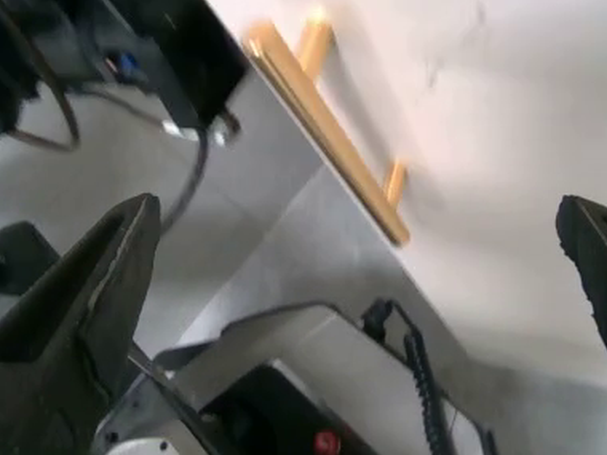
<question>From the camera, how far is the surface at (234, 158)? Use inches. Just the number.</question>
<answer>34.6</answer>
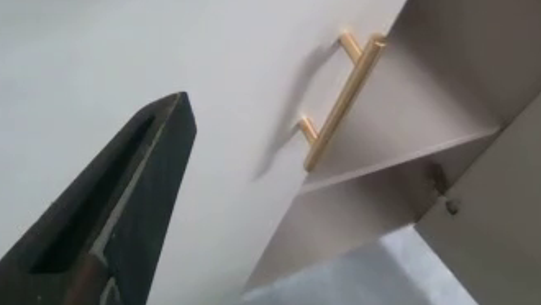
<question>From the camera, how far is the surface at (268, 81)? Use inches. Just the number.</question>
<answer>13.6</answer>
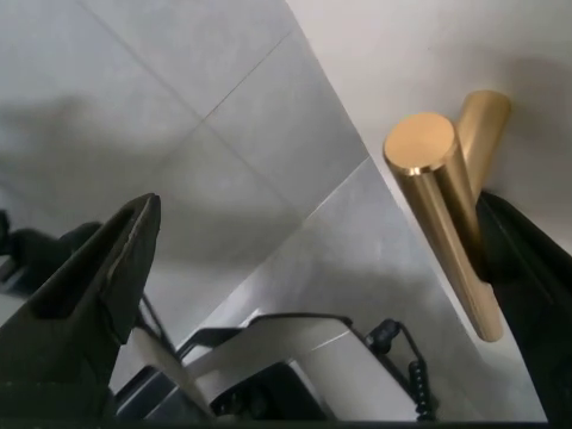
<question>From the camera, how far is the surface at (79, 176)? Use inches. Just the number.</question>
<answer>22.2</answer>
